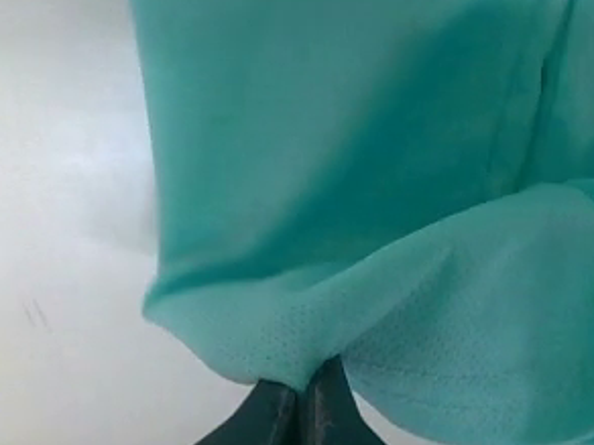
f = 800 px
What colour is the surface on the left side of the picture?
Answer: White or light grey
Say how far the teal cloth near <503, 80> is from point <411, 151>.
Answer: ~3.1 centimeters.
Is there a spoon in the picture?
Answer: No, there is no spoon in view.
How far is point <228, 163> located from point <175, 80>?
Answer: ~2.5 centimeters.
Given 30 centimeters, is point <228, 163> nearer the camera than that?
Answer: Yep.
I want to know how far the teal cloth near <503, 80> is from the camera.
Answer: ~21.4 centimeters.
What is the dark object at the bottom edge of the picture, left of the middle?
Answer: It is the dark tips of the gripper, which are pinching the fabric.
